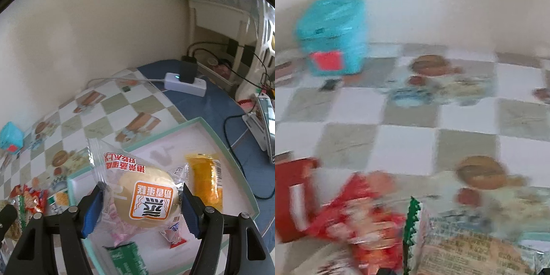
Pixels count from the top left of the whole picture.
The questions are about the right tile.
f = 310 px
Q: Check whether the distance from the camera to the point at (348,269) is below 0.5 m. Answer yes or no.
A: yes
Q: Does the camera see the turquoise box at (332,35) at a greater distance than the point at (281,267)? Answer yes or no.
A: yes
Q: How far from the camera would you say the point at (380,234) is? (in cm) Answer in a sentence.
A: Relative to the camera, the point at (380,234) sits at a depth of 23.4 cm.
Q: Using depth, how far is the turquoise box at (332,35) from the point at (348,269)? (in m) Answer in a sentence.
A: In the real scene, the turquoise box at (332,35) and the point at (348,269) are separated by 0.258 m, point to point.
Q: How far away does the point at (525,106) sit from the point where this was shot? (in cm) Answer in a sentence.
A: Relative to the camera, the point at (525,106) sits at a depth of 36.0 cm.
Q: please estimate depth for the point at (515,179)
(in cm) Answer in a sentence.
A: Looking through the camera, the point at (515,179) is about 29.7 cm away.
